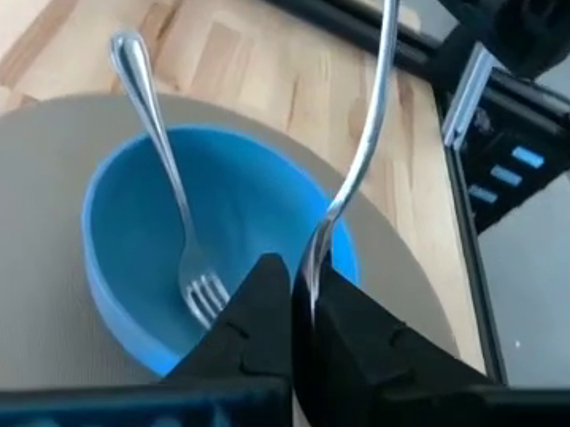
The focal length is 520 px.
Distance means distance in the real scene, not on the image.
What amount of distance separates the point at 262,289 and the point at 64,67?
0.349m

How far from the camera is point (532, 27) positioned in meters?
0.183

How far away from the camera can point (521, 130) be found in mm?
667

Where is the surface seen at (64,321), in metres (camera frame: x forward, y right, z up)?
(0.270, -0.118, -0.058)

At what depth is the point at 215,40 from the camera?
1.587 feet

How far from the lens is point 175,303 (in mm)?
293

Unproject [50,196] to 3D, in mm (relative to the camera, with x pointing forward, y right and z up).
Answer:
(306, -144, 11)

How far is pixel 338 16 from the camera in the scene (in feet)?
1.930

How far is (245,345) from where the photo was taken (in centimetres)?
6.9

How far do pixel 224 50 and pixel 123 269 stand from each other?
0.279 m

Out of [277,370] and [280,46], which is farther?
[280,46]

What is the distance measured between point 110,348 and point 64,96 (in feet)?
0.622

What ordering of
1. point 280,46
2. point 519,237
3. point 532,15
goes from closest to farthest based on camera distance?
point 532,15, point 280,46, point 519,237

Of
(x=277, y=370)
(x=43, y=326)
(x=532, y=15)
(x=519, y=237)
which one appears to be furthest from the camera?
(x=519, y=237)

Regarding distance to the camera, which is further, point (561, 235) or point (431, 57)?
point (561, 235)

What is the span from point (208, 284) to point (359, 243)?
14.7cm

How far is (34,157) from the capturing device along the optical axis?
0.316m

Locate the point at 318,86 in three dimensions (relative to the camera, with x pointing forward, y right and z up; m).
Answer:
(0.520, 0.033, 0.129)

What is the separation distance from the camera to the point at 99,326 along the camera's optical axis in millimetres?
278

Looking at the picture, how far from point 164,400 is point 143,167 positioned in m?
0.251

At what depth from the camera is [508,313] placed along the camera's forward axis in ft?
5.538

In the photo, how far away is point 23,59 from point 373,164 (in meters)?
0.308

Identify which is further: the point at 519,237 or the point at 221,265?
the point at 519,237
